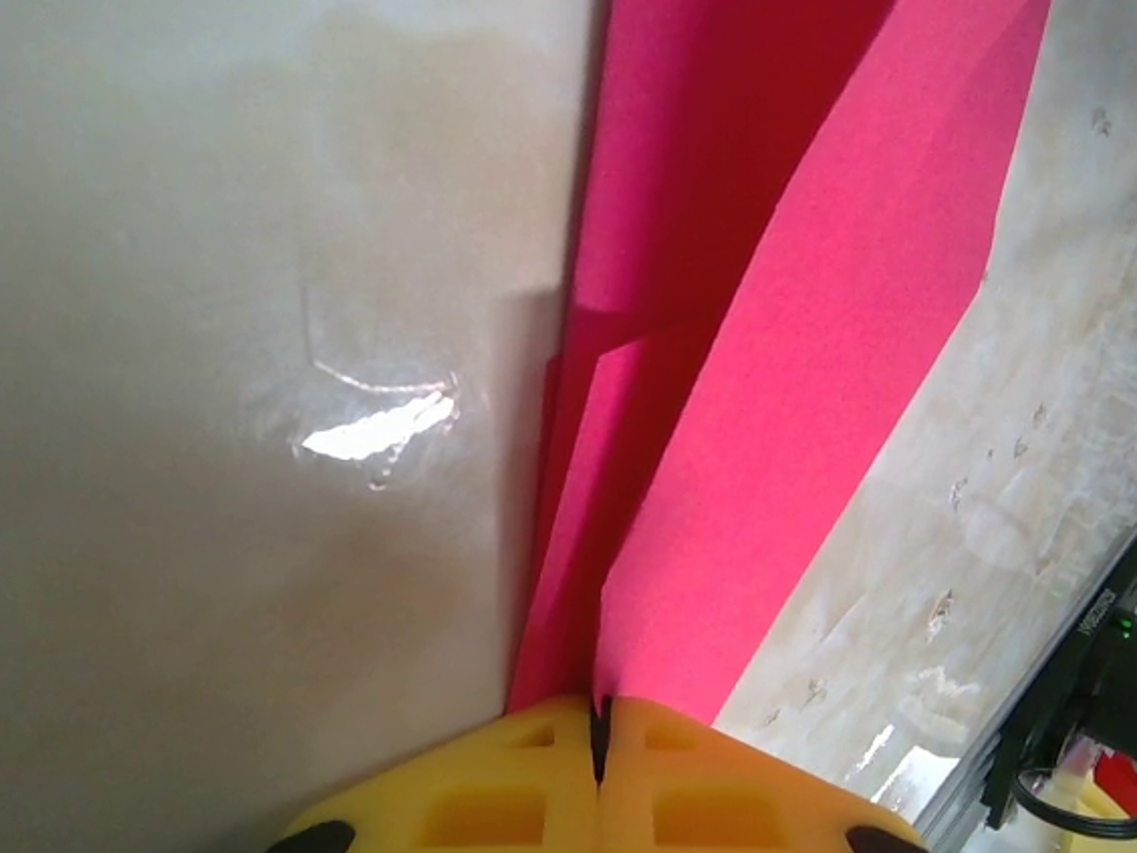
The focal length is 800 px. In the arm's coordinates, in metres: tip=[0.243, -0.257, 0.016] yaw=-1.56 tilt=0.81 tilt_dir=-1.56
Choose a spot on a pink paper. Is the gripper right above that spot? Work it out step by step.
Pink paper: at (869, 263)
Where the gripper would land: (579, 724)
Offset right in the picture ≈ 0.049 m
Offset up in the picture ≈ 0.048 m
Picture right, in the arm's axes = (cos(yaw), sin(yaw)) = (cos(-1.56), sin(-1.56)) = (0.011, -1.000)
Picture up, in the arm's axes = (-sin(yaw), cos(yaw)) = (1.000, 0.011)
Move = offset right · picture right + offset up · picture up = 0.049 · (0.011, -1.000) + 0.048 · (1.000, 0.011) = (0.049, -0.048) m
New position = tip + move = (0.243, -0.257) + (0.049, -0.048) = (0.292, -0.305) m
Length of the move = √(0.049² + (-0.048)²) = 0.069 m
Lined up (within 0.02 m)? 0.069 ≥ 0.02, so no
